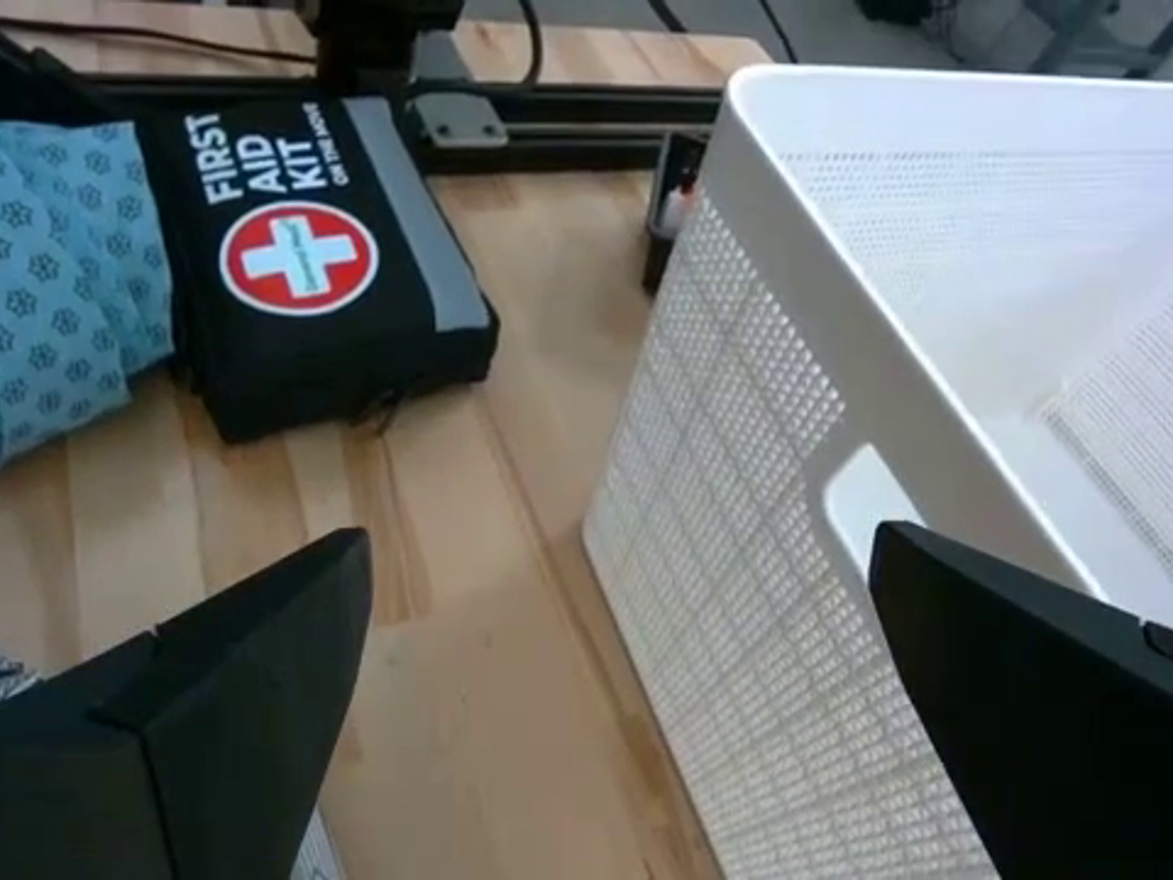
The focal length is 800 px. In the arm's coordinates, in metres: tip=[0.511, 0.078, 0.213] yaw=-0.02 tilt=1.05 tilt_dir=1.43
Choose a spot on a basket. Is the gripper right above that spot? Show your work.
Basket: at (1003, 326)
Spot straight below the gripper: (474, 872)
Gap right in the image ~ 0.237 m
Gap up in the image ~ 0.234 m
Image right, in the arm's axes = (cos(yaw), sin(yaw)) = (cos(-0.02), sin(-0.02)) = (1.000, -0.020)
Image up, in the arm's axes = (-sin(yaw), cos(yaw)) = (0.020, 1.000)
Move = gap right * image right + gap up * image up = 0.237 * (1.000, -0.020) + 0.234 * (0.020, 1.000) = (0.242, 0.229) m
Goal = tip + move = (0.511, 0.078) + (0.242, 0.229) = (0.753, 0.307) m
Distance to move = sqrt(0.242**2 + 0.229**2) = 0.333 m
Lined up (within 0.02 m)? 0.333 >= 0.02, so no
